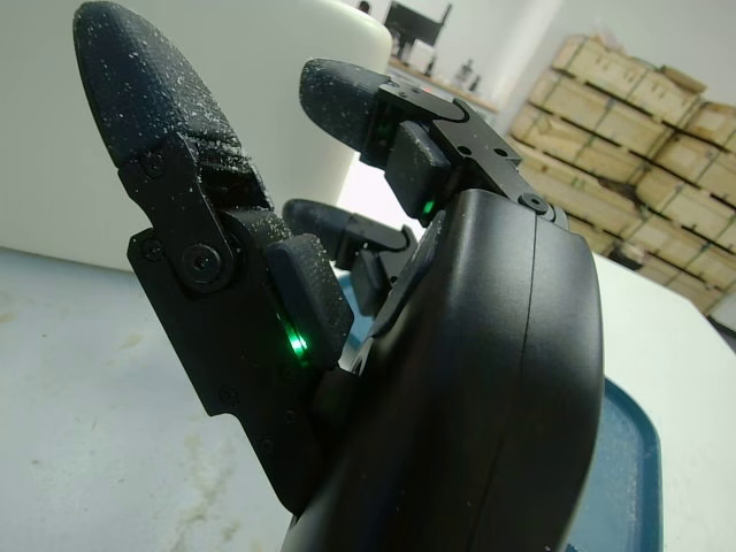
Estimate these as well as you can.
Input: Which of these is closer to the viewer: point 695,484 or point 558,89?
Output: Point 695,484.
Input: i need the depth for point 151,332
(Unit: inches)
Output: 7.2 inches.
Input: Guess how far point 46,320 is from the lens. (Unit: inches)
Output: 6.5 inches.
